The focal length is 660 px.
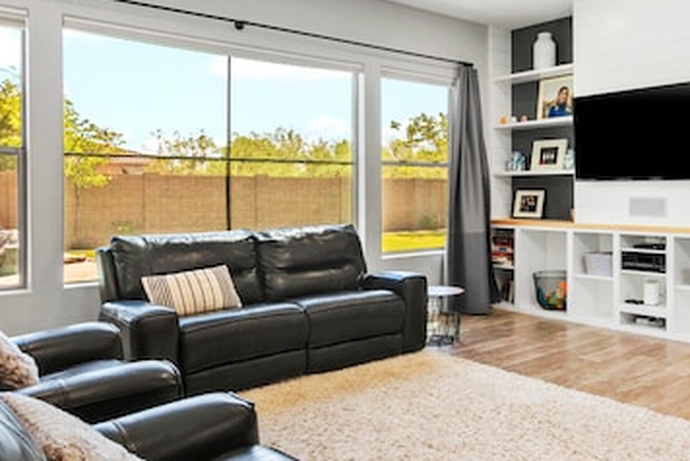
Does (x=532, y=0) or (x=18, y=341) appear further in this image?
(x=532, y=0)

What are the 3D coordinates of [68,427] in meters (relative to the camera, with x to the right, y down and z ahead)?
(-0.50, 0.36, 1.32)

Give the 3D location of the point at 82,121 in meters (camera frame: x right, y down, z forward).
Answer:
(-1.69, -0.72, 4.71)

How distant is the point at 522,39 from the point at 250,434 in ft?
18.9

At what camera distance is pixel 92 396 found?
2369 mm

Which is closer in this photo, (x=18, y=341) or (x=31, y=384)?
(x=31, y=384)

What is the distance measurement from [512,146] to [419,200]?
128 centimetres

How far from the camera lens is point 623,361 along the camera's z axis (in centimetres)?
428

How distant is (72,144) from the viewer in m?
4.67

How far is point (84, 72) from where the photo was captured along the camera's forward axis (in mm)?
4725

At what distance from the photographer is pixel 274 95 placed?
5527 mm

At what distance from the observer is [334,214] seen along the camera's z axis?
19.3 ft

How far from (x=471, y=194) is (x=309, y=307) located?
2658 millimetres

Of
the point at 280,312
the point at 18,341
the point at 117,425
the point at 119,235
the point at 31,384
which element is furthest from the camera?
the point at 119,235

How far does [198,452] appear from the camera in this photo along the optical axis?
6.18 feet

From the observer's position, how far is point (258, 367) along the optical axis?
4.00 metres

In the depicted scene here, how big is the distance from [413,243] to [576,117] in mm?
1922

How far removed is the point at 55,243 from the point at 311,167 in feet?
6.69

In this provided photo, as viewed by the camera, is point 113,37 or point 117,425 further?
point 113,37

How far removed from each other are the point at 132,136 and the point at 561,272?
3840mm

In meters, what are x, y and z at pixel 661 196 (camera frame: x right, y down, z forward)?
(2.60, -0.28, 5.11)

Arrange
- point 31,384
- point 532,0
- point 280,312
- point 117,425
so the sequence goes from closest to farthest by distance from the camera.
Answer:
point 117,425 → point 31,384 → point 280,312 → point 532,0

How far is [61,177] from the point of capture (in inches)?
179
